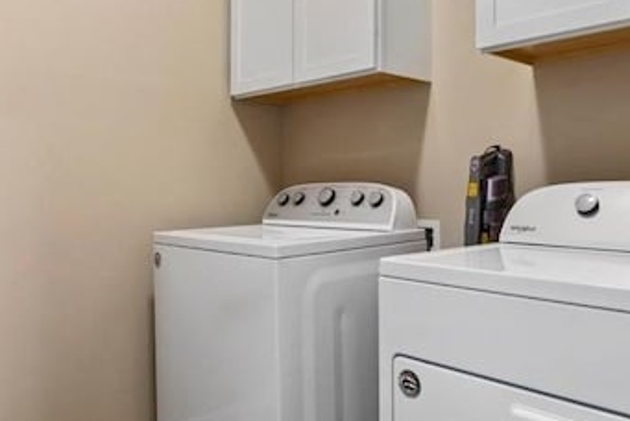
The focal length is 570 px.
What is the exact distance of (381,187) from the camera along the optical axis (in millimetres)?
1892

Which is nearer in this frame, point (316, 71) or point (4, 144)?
point (4, 144)

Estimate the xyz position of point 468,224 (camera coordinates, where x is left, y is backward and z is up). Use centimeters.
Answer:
(-42, -167, -3)

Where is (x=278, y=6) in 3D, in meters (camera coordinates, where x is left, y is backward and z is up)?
(0.14, -2.00, 0.74)

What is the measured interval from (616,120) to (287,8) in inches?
42.1

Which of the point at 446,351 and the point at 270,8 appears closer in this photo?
the point at 446,351

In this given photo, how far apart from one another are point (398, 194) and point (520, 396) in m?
0.89

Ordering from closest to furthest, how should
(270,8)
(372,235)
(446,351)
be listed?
(446,351)
(372,235)
(270,8)

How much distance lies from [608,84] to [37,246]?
66.5 inches

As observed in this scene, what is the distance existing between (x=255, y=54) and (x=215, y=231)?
2.31ft

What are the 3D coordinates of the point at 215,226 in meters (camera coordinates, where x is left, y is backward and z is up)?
(0.39, -2.17, -0.06)

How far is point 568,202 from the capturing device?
147 cm

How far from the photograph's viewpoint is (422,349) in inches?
46.7

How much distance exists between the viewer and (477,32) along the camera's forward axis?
1478mm

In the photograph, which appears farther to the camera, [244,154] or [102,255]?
[244,154]

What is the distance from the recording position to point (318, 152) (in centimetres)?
228

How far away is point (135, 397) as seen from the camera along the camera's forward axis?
1965mm

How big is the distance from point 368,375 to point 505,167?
2.30 feet

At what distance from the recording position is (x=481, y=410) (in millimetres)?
1104

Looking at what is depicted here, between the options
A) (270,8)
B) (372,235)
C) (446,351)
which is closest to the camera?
(446,351)

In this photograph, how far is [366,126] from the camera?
2.11 meters

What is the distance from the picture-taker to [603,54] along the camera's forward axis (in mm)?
1583

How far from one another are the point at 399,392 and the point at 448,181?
0.85 metres
